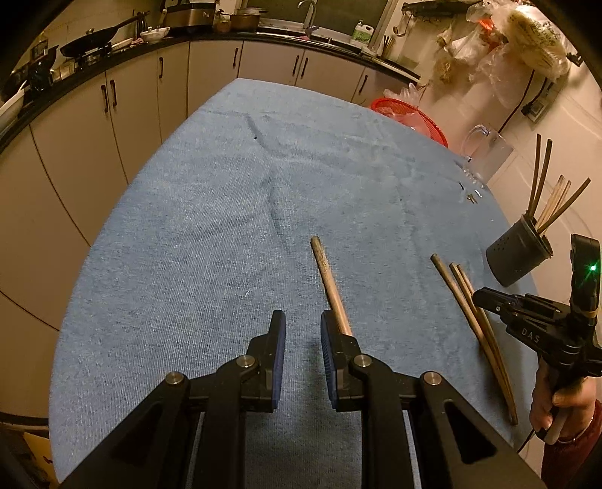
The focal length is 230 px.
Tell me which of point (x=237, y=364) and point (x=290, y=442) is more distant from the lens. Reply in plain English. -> Point (x=290, y=442), I'd say.
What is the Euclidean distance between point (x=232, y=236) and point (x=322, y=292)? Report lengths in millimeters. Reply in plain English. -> roughly 82mm
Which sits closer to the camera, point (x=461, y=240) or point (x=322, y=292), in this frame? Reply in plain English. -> Point (x=322, y=292), it seems.
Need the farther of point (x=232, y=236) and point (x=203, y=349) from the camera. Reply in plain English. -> It would be point (x=232, y=236).
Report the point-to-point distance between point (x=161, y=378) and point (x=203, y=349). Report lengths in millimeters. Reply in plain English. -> About 35mm.
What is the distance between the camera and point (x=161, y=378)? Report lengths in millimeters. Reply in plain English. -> Somewhere near 109mm.
